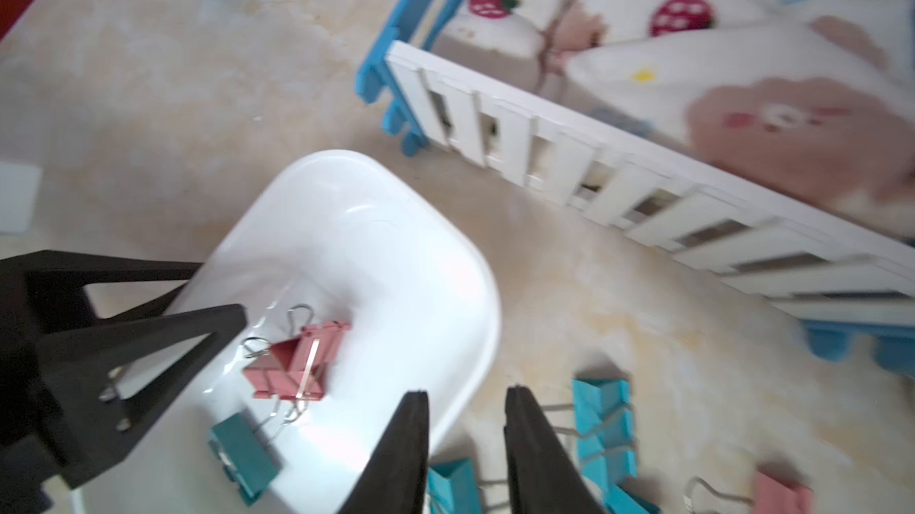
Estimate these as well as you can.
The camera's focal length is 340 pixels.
> After the wrist spins the camera 180 degrees about its viewing axis, where does the pink binder clip @ (781, 503) appear, left or right?
Left.
> Leave the rightmost of the two items and take the other. Which one gets taken, the pink binder clip @ (781, 503) or the teal binder clip @ (600, 399)?
The teal binder clip.
> To push the teal binder clip @ (600, 399) off the nearer of the photo's left and right edges, which side of it do I poke, left or right?
Left.
